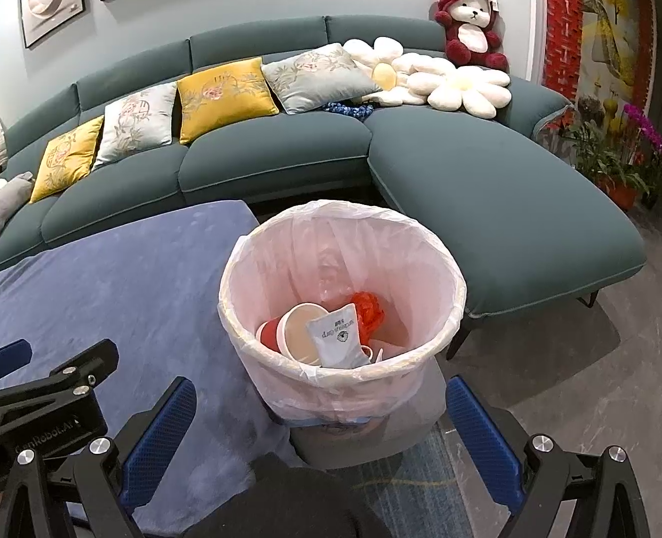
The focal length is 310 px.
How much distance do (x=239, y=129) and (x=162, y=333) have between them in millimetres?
971

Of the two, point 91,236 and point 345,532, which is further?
point 91,236

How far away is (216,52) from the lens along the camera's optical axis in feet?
4.05

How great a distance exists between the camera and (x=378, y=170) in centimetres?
96.3

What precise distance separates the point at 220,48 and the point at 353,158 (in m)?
1.00

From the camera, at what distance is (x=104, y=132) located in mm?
1100

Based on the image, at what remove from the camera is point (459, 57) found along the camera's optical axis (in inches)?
52.92

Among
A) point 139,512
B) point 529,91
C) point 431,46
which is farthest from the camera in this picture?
point 431,46

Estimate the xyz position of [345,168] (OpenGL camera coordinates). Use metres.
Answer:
(0.054, 0.364, -1.085)

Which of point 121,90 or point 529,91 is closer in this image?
point 529,91

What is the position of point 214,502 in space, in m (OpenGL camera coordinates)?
(-0.110, -0.218, -0.216)

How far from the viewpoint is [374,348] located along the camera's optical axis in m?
0.43

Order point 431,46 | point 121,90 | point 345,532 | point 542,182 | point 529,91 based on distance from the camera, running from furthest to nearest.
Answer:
point 431,46 → point 121,90 → point 529,91 → point 542,182 → point 345,532

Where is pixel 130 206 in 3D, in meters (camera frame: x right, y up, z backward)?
(-0.739, 0.246, -0.960)

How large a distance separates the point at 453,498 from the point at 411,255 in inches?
22.83

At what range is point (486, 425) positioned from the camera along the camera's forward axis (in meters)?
0.08

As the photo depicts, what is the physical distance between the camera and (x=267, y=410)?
0.32 m

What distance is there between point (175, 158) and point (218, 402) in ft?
3.45

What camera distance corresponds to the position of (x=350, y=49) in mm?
1269

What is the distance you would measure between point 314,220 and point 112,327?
1.129 feet

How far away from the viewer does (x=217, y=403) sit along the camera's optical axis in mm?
297

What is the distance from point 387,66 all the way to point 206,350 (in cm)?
155.7
